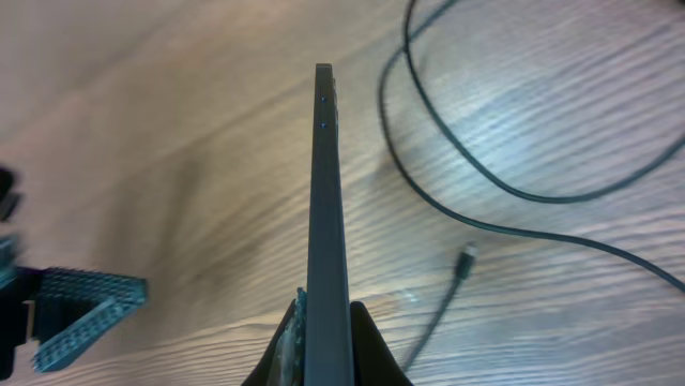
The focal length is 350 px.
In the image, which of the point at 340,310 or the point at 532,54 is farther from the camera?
the point at 532,54

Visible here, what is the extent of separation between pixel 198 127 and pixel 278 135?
11.0 cm

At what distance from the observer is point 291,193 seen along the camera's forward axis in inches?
13.85

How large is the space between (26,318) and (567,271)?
38.1 cm

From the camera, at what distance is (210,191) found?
1.280ft

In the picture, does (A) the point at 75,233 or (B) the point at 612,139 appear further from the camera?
(A) the point at 75,233

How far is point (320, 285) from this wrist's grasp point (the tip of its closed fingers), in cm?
2.6

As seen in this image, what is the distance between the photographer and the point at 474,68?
29.3 cm

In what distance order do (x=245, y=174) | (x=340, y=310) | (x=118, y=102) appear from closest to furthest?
(x=340, y=310) < (x=245, y=174) < (x=118, y=102)

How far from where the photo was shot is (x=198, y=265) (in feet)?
1.283

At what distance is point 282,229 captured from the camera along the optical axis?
0.354 m

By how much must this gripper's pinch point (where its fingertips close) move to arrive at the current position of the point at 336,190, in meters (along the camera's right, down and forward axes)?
(-0.001, -0.035, -0.001)

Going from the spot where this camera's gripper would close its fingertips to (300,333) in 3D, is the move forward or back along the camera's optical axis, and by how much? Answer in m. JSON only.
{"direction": "back", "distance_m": 0.023}

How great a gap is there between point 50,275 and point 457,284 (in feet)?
0.991

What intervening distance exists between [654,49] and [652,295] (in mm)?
175

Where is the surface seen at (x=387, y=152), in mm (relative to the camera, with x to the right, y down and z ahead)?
(44, -35, 317)

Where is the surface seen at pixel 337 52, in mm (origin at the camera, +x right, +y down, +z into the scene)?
(-2, -137, 342)

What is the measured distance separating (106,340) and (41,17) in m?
0.491

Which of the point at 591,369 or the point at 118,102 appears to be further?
the point at 118,102

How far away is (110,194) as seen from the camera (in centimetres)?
45.2

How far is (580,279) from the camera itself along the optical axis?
258 millimetres

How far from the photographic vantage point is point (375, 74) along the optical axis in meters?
0.326

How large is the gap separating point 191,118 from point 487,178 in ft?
1.079

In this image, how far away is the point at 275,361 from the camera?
63 millimetres

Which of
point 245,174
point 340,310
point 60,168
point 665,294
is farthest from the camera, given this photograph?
point 60,168

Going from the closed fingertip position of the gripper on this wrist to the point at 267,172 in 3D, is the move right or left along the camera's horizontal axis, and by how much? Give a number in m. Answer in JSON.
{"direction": "left", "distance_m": 0.075}

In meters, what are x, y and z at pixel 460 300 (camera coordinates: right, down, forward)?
(0.101, 0.091, 0.288)
